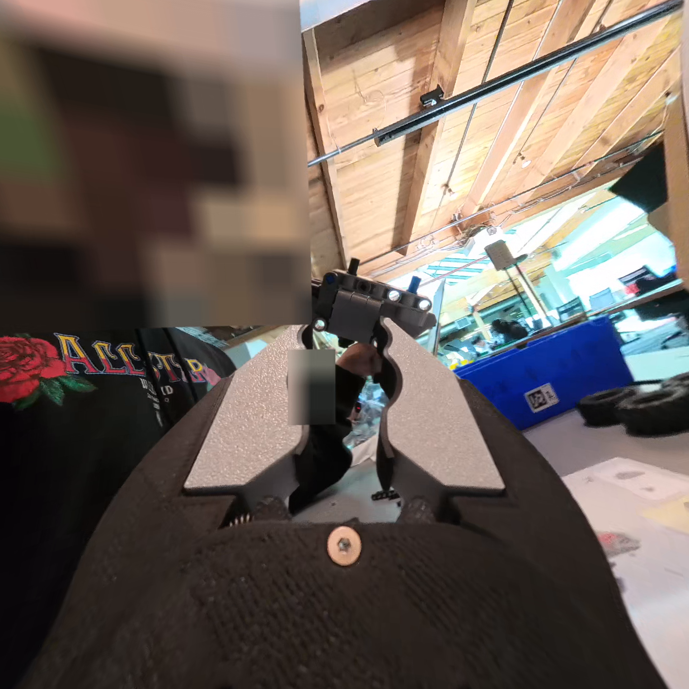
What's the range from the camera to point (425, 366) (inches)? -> approximately 3.9 inches
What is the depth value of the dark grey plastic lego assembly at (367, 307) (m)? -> approximately 0.144 meters
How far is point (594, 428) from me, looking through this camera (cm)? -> approximately 32.0 centimeters
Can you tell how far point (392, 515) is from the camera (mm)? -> approximately 317 millimeters
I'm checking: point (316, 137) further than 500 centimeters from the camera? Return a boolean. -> false
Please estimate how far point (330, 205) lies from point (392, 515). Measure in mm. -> approximately 4200 millimeters
